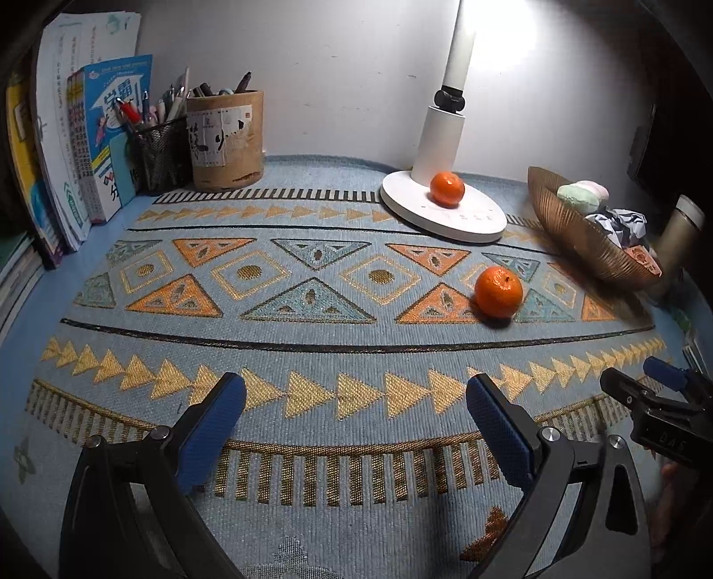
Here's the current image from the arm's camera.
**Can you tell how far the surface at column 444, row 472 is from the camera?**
4.4 inches.

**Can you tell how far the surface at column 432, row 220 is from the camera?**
9.8 inches.

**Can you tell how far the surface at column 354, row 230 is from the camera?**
9.8 inches.

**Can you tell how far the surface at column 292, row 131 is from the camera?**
12.7 inches.

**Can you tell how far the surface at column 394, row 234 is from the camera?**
9.9 inches.

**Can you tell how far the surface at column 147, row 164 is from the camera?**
10.2 inches.

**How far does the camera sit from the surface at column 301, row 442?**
4.6 inches.

